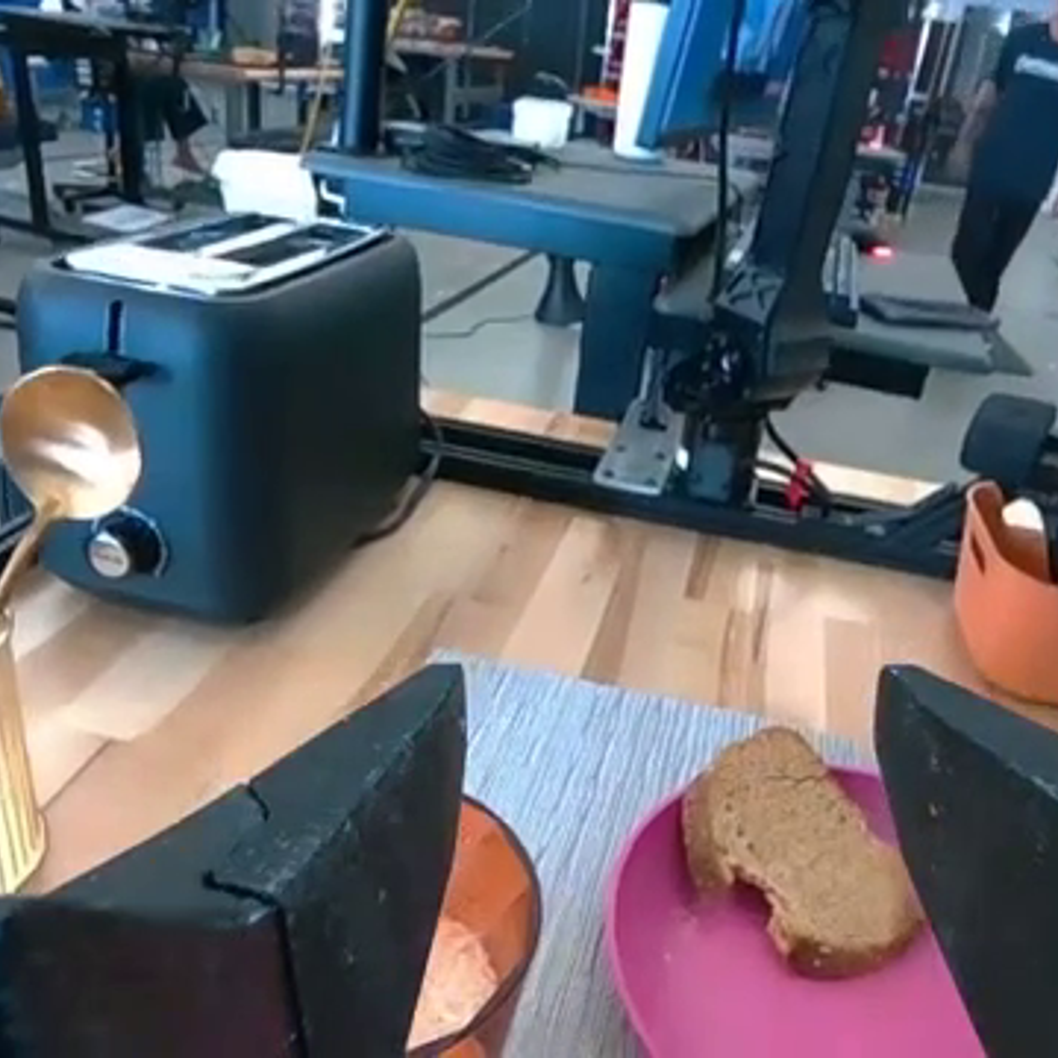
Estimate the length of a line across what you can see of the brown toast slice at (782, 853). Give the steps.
True size ≈ 9.5 cm
Opposite edges: (713, 766), (875, 968)
Size in pixels = √((875 - 713)² + (968 - 766)²) = 259 px
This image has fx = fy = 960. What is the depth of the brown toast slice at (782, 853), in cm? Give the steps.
Distance from the camera = focal length × true size / size in pixels = 960 × 9.5 / 259 = 35.2 cm
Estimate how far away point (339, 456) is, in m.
0.533
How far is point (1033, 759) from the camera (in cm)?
7.9
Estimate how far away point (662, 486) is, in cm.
68.1
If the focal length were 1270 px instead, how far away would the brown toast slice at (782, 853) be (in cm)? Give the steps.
Distance from the camera = focal length × true size / size in pixels = 1270 × 9.5 / 259 = 46.6 cm
